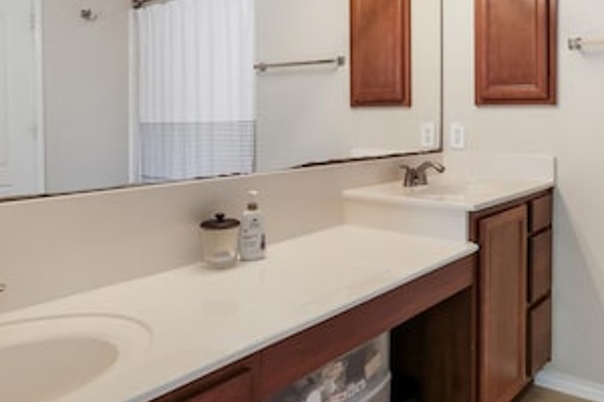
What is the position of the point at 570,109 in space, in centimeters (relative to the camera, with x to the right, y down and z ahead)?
(112, -38, 210)

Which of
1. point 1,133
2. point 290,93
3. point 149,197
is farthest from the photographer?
point 290,93

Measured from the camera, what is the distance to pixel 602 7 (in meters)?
1.95

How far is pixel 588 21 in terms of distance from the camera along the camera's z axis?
78.4 inches

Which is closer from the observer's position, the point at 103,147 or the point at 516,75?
the point at 103,147

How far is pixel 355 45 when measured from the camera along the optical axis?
2.15m

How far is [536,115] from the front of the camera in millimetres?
2202

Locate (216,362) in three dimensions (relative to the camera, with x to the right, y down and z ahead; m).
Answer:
(-0.14, 0.27, 1.04)

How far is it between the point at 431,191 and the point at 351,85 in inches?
21.2

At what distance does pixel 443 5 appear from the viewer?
7.92 ft

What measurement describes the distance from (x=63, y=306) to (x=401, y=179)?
1.43 m

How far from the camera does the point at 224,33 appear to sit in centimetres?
167

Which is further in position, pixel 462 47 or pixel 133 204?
pixel 462 47

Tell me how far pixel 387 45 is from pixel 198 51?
37.5 inches

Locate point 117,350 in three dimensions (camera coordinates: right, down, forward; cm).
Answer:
(-33, 27, 115)

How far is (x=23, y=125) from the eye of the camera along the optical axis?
51.3 inches

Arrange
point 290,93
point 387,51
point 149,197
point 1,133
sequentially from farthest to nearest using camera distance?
point 387,51
point 290,93
point 149,197
point 1,133

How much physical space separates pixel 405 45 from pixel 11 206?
1638 millimetres

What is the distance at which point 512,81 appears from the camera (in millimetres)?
2223

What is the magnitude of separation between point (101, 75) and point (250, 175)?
0.53 m

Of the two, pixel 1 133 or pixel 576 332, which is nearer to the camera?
pixel 1 133

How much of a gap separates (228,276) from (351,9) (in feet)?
3.96

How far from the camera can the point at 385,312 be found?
1445 millimetres
